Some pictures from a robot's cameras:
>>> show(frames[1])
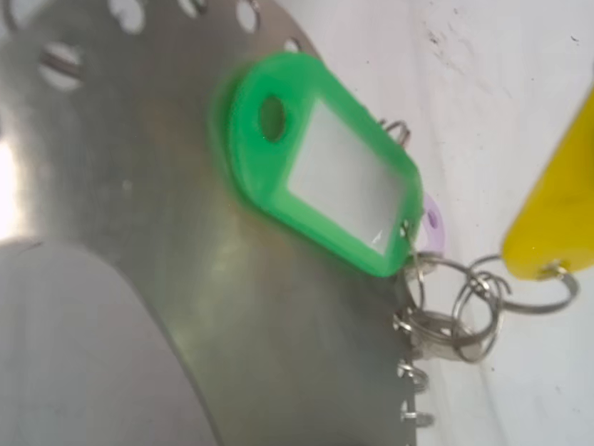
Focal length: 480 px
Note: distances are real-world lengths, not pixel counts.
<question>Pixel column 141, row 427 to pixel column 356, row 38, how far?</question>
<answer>13.5 cm</answer>
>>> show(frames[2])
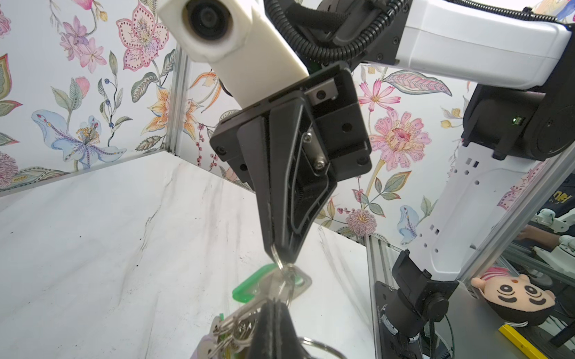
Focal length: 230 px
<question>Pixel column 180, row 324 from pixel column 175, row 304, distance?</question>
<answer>3.2 cm</answer>
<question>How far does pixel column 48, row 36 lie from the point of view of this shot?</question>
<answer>41.6 cm</answer>
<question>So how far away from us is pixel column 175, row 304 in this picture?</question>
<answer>34.5 cm</answer>
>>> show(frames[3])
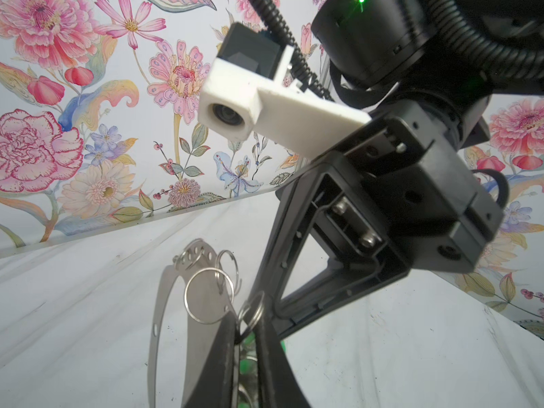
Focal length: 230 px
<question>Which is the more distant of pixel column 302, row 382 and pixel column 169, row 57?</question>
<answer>Pixel column 169, row 57</answer>
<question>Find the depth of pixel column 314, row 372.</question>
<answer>33.3 cm</answer>
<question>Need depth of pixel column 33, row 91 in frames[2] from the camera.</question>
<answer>42.2 cm</answer>
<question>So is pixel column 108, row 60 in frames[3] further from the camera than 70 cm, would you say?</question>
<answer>No</answer>
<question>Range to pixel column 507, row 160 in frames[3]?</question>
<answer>55.4 cm</answer>
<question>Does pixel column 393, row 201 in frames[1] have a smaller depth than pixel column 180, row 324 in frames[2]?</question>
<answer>Yes</answer>
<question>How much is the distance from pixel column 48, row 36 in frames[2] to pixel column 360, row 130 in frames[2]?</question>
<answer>60.1 cm</answer>
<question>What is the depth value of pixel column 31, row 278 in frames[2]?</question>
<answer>30.2 cm</answer>
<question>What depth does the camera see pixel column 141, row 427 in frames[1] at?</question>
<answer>10.8 cm</answer>
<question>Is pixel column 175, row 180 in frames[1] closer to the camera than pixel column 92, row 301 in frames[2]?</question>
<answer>Yes</answer>
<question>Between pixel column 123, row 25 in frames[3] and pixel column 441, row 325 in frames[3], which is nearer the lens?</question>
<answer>Pixel column 123, row 25 in frames[3]</answer>
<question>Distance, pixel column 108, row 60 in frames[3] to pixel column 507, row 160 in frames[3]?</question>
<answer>82.1 cm</answer>
